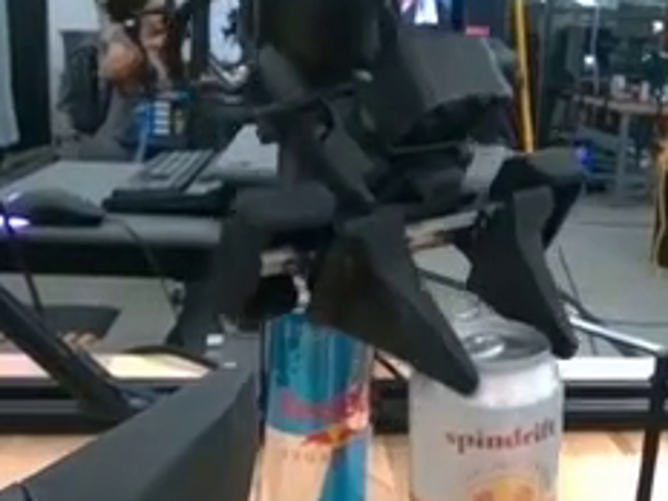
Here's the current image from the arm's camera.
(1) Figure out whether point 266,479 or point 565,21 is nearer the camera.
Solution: Point 266,479
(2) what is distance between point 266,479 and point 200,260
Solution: About 72.0 centimetres
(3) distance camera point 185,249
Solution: About 119.7 centimetres
